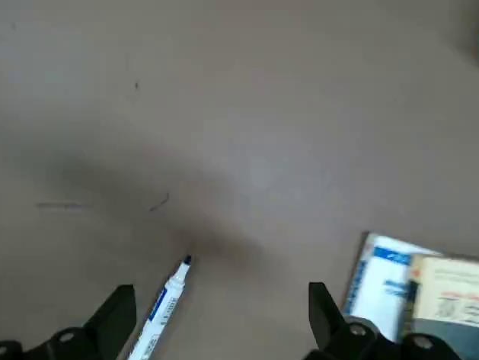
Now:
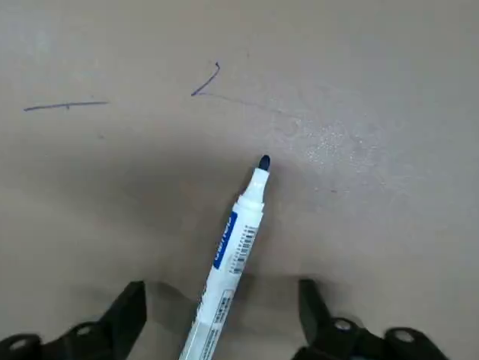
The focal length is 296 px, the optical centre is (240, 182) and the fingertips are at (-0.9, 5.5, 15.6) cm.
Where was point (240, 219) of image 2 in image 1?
[168, 293]
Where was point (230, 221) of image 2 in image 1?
[162, 293]
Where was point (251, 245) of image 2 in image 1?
[173, 307]
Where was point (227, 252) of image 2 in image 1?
[157, 312]
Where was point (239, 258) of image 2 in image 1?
[164, 316]
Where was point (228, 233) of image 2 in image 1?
[160, 300]
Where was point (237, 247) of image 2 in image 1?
[164, 309]
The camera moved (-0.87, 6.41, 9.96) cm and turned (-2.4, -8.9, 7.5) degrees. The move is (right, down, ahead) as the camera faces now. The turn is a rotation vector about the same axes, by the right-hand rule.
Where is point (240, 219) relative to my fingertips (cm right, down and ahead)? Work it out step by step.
Match in image 1: (168, 293)
Lens distortion: small
Without the rotation = (168, 293) rotated by (2.4, 8.9, -7.5) degrees = (229, 282)
Shift in y = 282 - 219 = 63 px
Pixels from centre = 282 - 182 = 100 px
Depth = (focal length * move down - pixels from centre * move ahead) / shift = (296 * 6.41 - 100 * 9.96) / 63 = (1897.36 - 996) / 63 = 901.36 / 63 = 14.3 cm
Right of the camera = (x - centre x) * depth / focal length = (240 - 240) * 14.3 / 296 = 0.0 cm
Down from the camera = (y - centre y) * depth / focal length = (219 - 182) * 14.3 / 296 = 1.8 cm
From the fingertips = (right, down, depth) - fingertips = (0.0, 1.8, 14.3) - (-0.9, 5.5, 15.6) = (0.9, -3.7, -1.3) cm
Is that point where the fingertips would close? no
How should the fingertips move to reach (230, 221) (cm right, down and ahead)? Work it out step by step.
Match in image 1: (162, 293)
Lens distortion: small
Without the rotation = (162, 293) rotated by (2.4, 8.9, -7.5) degrees = (224, 282)
Shift in y = 282 - 221 = 61 px
Pixels from centre = 282 - 182 = 100 px
Depth = (focal length * move down - pixels from centre * move ahead) / shift = (296 * 6.41 - 100 * 9.96) / 61 = (1897.36 - 996) / 61 = 901.36 / 61 = 14.8 cm
Right of the camera = (x - centre x) * depth / focal length = (230 - 240) * 14.8 / 296 = -0.5 cm
Down from the camera = (y - centre y) * depth / focal length = (221 - 182) * 14.8 / 296 = 2.0 cm
From the fingertips = (right, down, depth) - fingertips = (-0.5, 2.0, 14.8) - (-0.9, 5.5, 15.6) = (0.4, -3.5, -0.8) cm
Is that point where the fingertips would close? no
